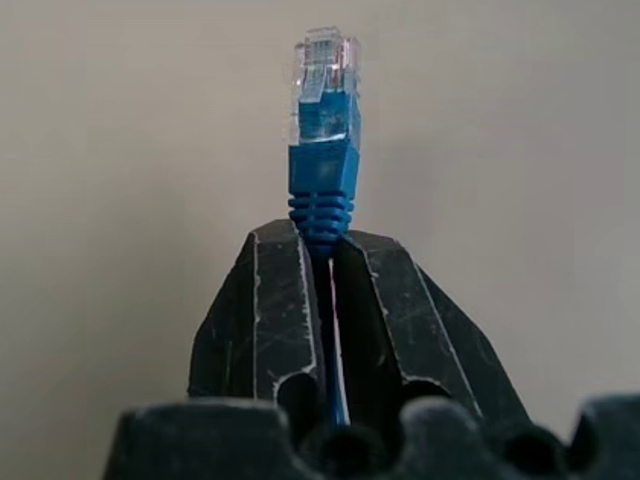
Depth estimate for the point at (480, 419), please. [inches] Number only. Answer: 2.5
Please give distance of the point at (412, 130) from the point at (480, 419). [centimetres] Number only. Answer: 7.8
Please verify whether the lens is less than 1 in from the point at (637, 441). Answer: nope
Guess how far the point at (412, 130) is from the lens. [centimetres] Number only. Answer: 13.0
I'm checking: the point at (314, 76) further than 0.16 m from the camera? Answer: nope
